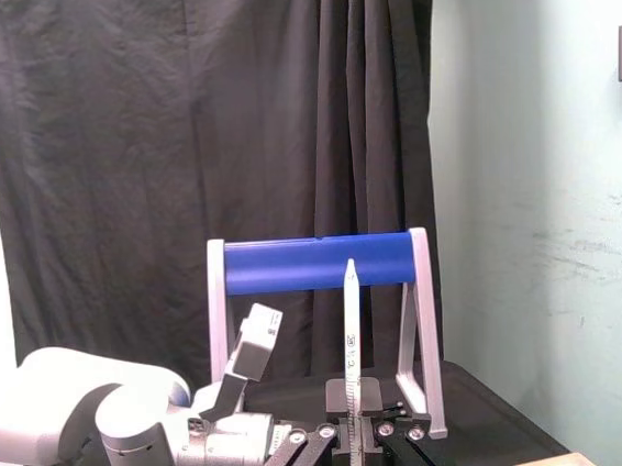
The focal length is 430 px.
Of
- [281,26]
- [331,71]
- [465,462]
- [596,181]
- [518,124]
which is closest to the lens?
[465,462]

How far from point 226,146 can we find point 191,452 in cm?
99.1

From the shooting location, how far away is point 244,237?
49.65 inches

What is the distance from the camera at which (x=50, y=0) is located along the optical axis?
4.242 feet

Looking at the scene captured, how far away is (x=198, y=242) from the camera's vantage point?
1285mm

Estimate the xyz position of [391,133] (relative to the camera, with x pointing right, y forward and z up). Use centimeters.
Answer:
(17.2, 91.4, 21.1)

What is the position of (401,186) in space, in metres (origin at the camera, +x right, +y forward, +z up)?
(0.195, 0.926, 0.101)

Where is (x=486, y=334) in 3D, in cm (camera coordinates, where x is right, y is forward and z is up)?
(48.7, 117.9, -28.2)

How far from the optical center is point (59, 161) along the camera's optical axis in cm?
133.0

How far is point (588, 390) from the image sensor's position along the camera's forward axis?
831 mm

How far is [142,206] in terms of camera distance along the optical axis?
130.1cm

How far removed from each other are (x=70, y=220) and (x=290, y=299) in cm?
73.2

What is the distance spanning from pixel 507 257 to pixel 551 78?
0.42 m

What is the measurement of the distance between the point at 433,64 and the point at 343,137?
1.601ft

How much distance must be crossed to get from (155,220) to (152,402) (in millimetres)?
986

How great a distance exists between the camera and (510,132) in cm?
99.8

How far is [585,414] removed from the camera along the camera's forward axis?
843 millimetres

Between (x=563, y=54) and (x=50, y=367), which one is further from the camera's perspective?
(x=563, y=54)

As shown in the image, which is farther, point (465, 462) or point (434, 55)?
point (434, 55)

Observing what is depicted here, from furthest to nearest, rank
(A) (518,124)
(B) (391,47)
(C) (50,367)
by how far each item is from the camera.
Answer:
(A) (518,124)
(B) (391,47)
(C) (50,367)

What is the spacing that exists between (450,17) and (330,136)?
1.730ft

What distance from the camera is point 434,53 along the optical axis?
4.346ft

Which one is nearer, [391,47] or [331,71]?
[391,47]
